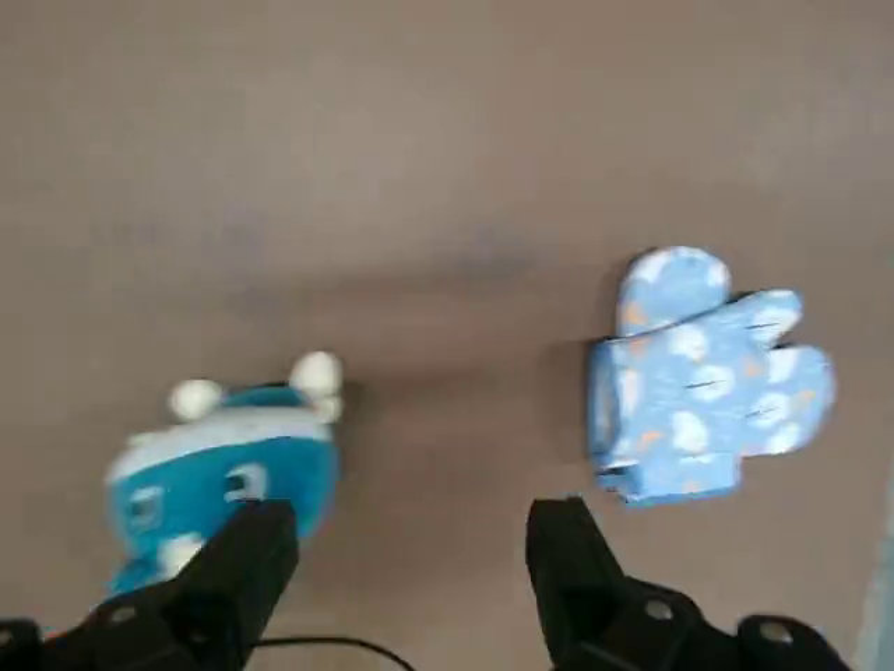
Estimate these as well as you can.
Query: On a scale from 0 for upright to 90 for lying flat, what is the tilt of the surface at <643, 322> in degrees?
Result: 85 degrees
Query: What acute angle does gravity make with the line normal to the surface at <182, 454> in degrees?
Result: 62 degrees
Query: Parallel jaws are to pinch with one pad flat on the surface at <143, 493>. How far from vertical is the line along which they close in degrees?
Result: 45 degrees
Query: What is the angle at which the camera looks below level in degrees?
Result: 74 degrees
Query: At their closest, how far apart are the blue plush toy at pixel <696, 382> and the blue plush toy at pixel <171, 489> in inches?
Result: 9 inches
